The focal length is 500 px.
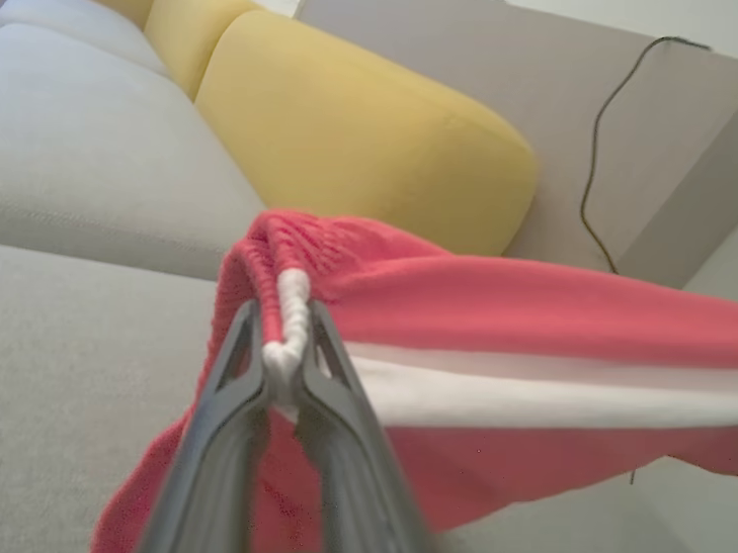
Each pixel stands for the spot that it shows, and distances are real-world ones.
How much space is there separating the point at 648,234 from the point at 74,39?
1.373 m

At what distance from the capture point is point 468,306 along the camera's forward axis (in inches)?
4.86

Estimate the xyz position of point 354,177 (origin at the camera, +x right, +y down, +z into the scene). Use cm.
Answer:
(-2.3, -15.5, 77.1)

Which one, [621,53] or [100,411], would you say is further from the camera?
[621,53]

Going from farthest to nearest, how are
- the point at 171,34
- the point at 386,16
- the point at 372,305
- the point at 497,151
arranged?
1. the point at 171,34
2. the point at 386,16
3. the point at 497,151
4. the point at 372,305

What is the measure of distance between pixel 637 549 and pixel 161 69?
61.44 inches

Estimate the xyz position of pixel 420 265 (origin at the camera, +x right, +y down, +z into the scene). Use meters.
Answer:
(0.012, -0.003, 0.122)

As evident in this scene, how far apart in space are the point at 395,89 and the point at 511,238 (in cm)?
31.0

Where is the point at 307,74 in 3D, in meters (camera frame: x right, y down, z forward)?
(-0.119, -0.398, 0.941)

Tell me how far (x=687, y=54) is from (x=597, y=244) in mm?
293

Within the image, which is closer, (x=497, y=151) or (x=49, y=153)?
(x=49, y=153)

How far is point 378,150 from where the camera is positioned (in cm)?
75.1

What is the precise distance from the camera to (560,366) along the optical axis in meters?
0.130

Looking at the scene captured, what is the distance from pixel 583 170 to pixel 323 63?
1.601ft

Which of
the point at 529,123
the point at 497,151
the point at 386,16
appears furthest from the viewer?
the point at 386,16

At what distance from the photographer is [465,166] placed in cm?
73.7

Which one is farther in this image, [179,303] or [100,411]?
[179,303]

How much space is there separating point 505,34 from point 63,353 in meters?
0.967

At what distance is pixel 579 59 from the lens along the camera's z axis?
86.0 cm

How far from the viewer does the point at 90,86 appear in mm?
918

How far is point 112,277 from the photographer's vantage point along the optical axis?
1.402 ft

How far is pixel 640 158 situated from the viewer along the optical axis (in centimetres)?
76.7

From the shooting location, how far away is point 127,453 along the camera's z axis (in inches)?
11.60
